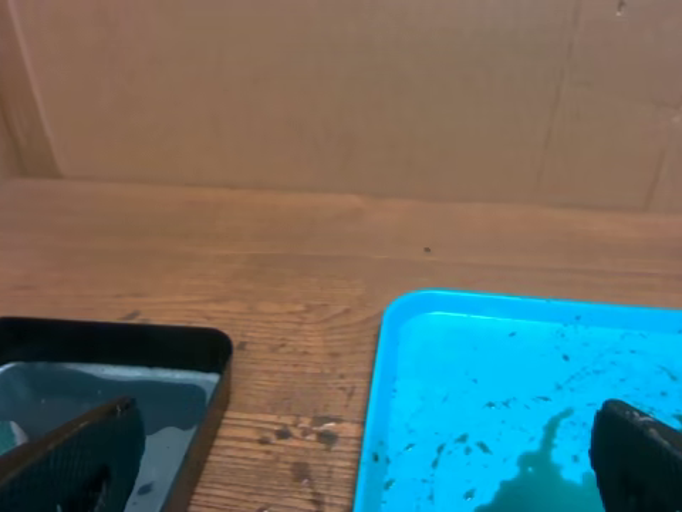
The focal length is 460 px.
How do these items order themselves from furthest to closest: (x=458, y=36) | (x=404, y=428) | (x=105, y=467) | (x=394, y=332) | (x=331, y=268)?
(x=458, y=36)
(x=331, y=268)
(x=394, y=332)
(x=404, y=428)
(x=105, y=467)

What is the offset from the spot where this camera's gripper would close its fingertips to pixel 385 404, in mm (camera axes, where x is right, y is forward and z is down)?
(25, 206, 63)

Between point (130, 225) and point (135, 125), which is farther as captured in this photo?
point (135, 125)

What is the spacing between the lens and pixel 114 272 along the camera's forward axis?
45.7 cm

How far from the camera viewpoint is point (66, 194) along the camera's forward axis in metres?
0.627

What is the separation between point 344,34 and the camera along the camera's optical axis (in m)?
0.535

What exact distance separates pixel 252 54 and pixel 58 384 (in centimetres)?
41.6

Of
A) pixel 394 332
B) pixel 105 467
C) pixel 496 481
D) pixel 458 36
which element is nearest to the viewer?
pixel 105 467

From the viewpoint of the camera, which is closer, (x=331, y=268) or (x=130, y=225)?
(x=331, y=268)

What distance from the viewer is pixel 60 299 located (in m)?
0.420

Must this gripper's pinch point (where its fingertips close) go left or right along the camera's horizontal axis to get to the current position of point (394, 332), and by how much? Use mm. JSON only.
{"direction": "right", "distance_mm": 38}

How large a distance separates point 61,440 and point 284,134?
0.561m

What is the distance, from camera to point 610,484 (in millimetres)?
86

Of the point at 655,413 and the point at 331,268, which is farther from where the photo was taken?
the point at 331,268

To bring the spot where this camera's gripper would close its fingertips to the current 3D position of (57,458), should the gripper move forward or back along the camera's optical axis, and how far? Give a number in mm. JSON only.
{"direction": "back", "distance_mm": 23}

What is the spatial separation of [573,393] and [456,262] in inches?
7.33

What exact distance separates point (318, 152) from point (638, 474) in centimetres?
56.4

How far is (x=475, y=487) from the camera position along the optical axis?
0.823ft

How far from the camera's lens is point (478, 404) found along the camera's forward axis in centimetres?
30.2

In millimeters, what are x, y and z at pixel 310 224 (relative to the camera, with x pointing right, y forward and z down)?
(-35, 547, -38)

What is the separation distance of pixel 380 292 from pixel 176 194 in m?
0.344

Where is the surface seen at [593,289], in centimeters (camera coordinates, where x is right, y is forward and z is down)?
(23.9, 42.3, 3.2)

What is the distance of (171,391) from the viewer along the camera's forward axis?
31.6cm

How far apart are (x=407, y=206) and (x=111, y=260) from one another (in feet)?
1.116

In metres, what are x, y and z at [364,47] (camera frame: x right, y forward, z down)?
(0.028, 0.538, -0.244)

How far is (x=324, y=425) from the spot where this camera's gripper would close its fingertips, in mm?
214

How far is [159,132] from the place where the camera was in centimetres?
62.8
